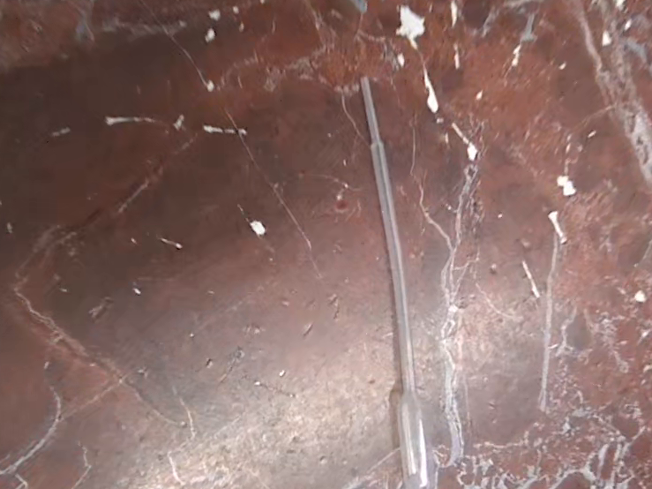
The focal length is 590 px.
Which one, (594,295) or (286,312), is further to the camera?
(594,295)

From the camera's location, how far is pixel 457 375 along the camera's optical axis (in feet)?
0.733

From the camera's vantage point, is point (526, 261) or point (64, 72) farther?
point (526, 261)

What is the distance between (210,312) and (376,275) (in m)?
0.059

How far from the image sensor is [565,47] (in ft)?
0.721

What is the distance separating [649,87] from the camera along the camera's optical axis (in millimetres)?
229

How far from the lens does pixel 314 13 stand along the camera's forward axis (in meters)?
0.199

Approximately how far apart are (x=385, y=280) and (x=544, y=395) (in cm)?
8.2

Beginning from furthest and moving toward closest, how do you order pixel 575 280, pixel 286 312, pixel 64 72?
pixel 575 280
pixel 286 312
pixel 64 72

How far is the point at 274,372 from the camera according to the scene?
0.682 ft

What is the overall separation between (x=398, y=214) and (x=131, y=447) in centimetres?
11.9

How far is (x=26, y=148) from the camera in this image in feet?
0.606

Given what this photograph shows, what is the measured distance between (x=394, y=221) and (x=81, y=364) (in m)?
0.115

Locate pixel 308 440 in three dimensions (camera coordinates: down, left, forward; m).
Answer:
(0.067, 0.006, 0.213)

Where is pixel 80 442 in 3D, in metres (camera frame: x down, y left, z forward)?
(0.062, 0.081, 0.196)

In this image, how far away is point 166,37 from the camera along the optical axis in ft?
0.623

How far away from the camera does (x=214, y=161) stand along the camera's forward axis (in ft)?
0.646

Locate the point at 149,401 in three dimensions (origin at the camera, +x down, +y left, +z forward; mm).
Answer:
(50, 60, 200)

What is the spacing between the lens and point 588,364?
23.6 cm

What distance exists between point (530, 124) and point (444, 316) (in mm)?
73

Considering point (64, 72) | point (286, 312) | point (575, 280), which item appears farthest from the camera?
point (575, 280)

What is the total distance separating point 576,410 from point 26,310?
0.678 ft

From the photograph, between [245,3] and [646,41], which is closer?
[245,3]
